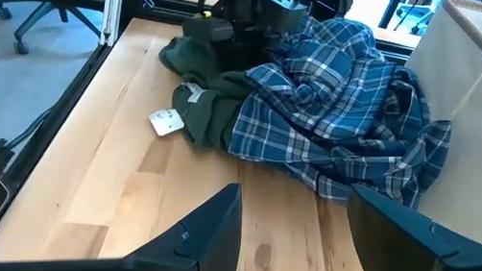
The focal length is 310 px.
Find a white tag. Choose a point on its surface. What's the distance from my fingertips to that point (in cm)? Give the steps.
Where the fingertips would meet: at (299, 196), depth: about 10.9 cm
White tag: at (165, 120), depth: about 42.4 cm
Ahead = object depth - fingertip depth = 42.4 - 10.9 = 31.5 cm
Right of the fingertips: about -15.1 cm
Down from the fingertips: about -5.0 cm
Total distance = sqrt(ahead^2 + right^2 + down^2) = sqrt(31.5^2 + (-15.1)^2 + (-5.0)^2) = 35.3 cm
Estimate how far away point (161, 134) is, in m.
0.41
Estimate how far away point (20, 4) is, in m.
2.19
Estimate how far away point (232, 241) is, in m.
0.09
